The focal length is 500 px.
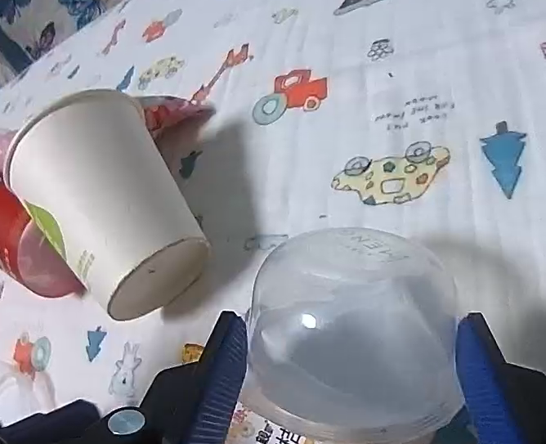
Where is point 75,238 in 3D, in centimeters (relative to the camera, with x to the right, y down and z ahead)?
(-7.8, 0.7, 18.8)

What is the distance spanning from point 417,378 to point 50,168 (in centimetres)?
16.2

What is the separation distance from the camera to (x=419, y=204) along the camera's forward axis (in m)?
0.180

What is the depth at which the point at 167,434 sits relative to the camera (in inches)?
3.19

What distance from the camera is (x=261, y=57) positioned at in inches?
11.35

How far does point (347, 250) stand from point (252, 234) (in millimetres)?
98

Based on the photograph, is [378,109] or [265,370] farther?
[378,109]

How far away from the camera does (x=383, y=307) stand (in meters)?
0.114

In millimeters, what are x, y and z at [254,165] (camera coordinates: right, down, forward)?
(-9, -27, 242)

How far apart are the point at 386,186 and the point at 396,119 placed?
3.4cm

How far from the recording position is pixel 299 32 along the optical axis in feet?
0.927

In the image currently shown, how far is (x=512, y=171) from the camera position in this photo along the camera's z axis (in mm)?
164

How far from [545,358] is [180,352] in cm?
14.5

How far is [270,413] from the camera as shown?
4.71 inches

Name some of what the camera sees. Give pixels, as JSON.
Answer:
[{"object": "clear plastic dessert cup", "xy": [346, 323]}]

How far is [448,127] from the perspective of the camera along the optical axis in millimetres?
189

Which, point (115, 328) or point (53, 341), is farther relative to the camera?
point (53, 341)

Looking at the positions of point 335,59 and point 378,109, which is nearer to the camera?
point 378,109
